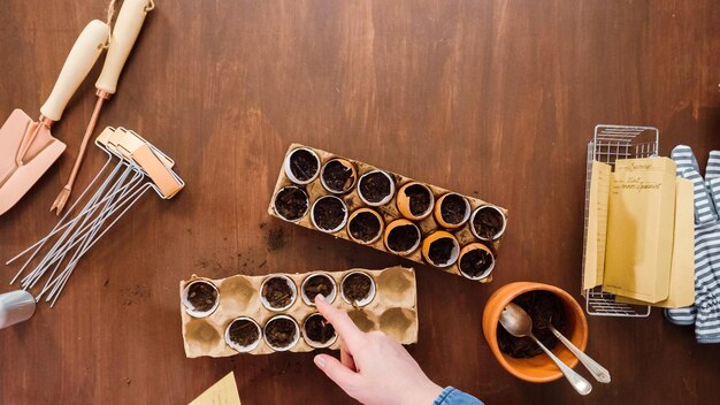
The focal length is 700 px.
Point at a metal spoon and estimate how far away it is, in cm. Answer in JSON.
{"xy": [525, 328], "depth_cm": 83.6}
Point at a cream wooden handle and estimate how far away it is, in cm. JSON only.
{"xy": [76, 68], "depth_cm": 85.3}
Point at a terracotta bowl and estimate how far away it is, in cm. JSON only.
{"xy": [541, 360], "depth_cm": 84.8}
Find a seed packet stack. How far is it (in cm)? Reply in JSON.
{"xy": [641, 232], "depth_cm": 83.1}
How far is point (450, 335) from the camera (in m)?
0.898
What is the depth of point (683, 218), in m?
0.834
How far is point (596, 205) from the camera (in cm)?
84.0
